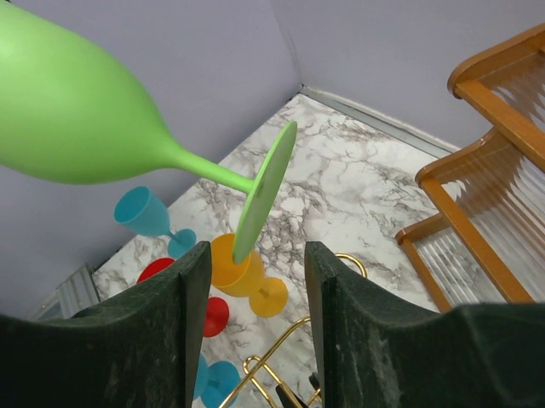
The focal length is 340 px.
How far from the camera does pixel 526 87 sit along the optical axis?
0.342m

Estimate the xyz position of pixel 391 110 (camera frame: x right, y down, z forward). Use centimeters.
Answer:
(25.2, -20.6, 71.7)

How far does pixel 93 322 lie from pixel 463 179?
1.596 ft

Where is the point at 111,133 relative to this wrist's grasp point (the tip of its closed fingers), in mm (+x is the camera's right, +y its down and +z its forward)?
(-71, -53, 10)

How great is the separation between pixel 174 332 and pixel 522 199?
527 millimetres

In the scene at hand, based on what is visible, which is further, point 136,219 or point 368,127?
point 368,127

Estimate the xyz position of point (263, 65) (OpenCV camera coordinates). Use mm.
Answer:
(-27, -357, 847)

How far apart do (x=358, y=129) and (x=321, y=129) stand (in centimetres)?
9.0

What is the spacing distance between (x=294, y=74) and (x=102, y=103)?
83.1 centimetres

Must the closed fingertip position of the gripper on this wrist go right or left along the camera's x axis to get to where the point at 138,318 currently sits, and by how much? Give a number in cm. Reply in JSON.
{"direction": "left", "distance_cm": 2.1}

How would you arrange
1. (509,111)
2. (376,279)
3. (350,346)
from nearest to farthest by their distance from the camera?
(350,346) < (509,111) < (376,279)

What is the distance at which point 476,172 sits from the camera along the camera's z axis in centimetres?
44.5

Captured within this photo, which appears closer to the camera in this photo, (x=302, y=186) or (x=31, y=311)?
(x=302, y=186)

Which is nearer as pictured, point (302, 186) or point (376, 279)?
point (376, 279)

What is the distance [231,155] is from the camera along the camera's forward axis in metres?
0.859

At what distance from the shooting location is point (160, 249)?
77.0 centimetres

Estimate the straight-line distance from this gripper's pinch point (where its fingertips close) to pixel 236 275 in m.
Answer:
0.386

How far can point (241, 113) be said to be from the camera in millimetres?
879

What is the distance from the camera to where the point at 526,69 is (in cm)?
33.1

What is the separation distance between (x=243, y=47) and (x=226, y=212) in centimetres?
39.3

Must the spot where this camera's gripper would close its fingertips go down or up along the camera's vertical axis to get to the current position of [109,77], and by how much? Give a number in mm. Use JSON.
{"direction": "up", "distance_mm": 81}

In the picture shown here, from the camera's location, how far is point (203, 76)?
2.526 feet

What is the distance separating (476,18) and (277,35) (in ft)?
1.636

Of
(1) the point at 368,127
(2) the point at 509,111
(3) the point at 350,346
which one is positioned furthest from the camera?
(1) the point at 368,127

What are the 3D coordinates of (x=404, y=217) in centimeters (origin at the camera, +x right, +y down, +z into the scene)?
(23.1, 2.1, 59.3)

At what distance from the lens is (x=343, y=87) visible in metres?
0.796

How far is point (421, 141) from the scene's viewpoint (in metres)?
0.672
